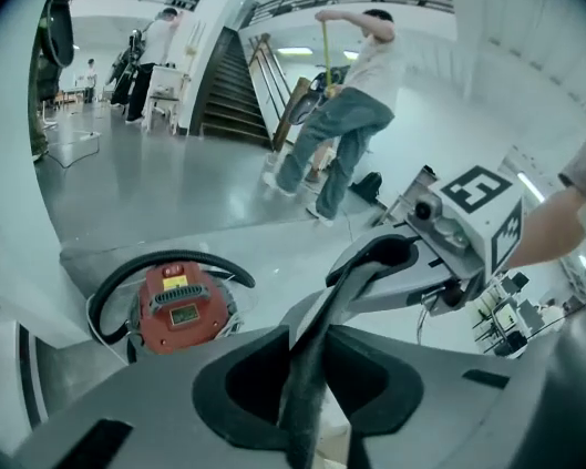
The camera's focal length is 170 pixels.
- the point at (418, 150) range from camera: 2.21 m
- real distance the point at (415, 159) to the point at (219, 224): 3.04 m
- distance from the point at (246, 142) to the point at (380, 157): 2.28 m
- depth to the point at (218, 146): 1.75 m
- distance from the point at (226, 119) to the point at (418, 150): 3.05 m
- the point at (380, 157) camera depth: 2.66 m
